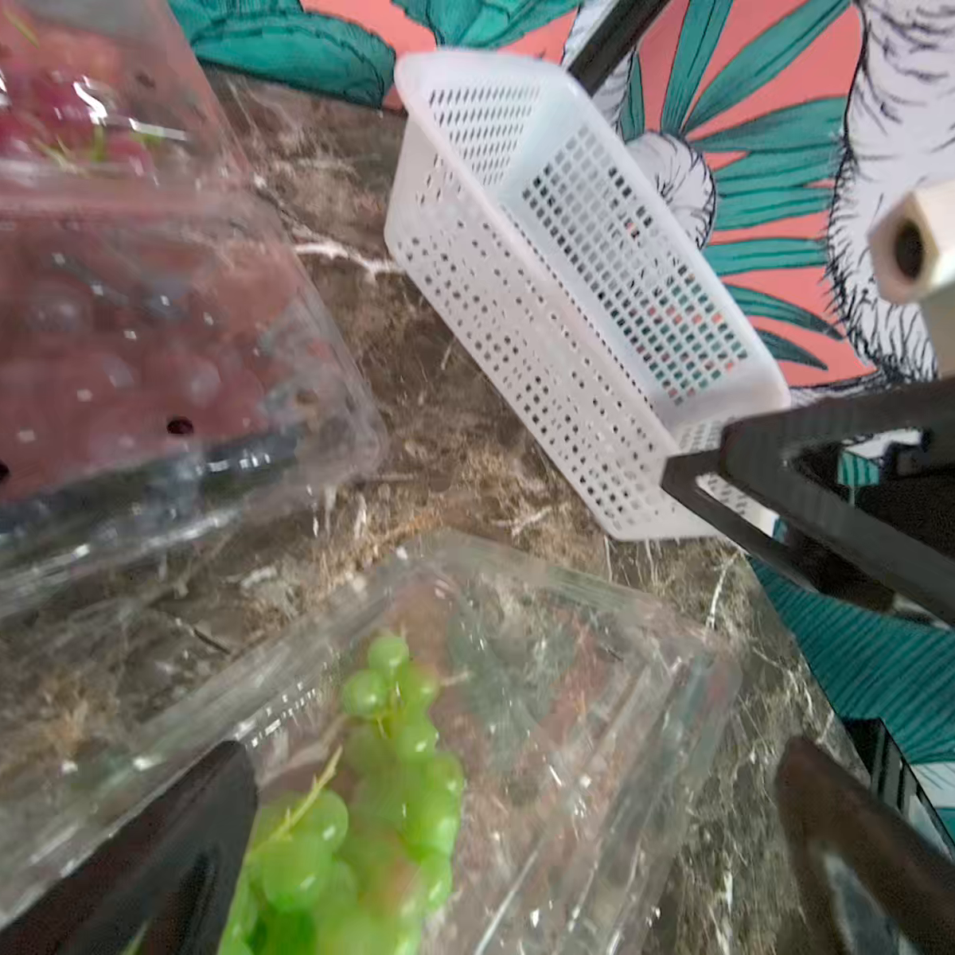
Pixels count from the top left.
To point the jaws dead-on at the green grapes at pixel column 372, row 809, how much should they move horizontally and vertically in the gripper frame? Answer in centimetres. left 5, down 11
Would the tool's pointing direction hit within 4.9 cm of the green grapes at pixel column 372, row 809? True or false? False
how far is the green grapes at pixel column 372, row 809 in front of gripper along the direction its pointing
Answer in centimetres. 6
